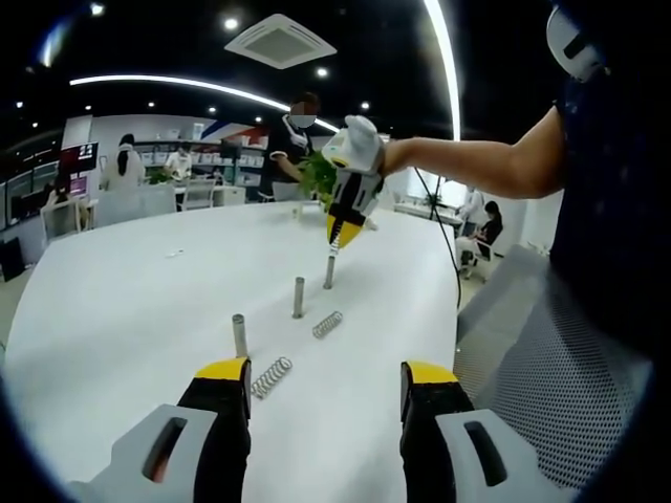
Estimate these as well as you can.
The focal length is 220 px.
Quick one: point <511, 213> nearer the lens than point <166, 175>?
nope
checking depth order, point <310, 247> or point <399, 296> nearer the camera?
point <399, 296>
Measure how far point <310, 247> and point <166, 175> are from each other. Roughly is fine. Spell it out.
three hundred thirty-nine centimetres
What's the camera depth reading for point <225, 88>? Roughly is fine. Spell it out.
two hundred seventy-three centimetres
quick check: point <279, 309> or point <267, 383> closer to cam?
point <267, 383>
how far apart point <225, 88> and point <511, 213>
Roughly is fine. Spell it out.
six hundred twenty-one centimetres
